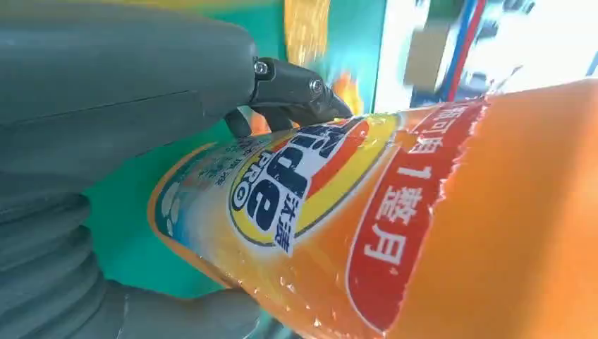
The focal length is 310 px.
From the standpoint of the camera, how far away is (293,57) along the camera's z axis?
44.0cm

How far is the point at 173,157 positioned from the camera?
313 mm

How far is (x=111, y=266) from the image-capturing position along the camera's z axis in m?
0.286

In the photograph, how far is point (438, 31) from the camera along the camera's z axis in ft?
3.109

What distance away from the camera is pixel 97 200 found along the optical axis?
256mm
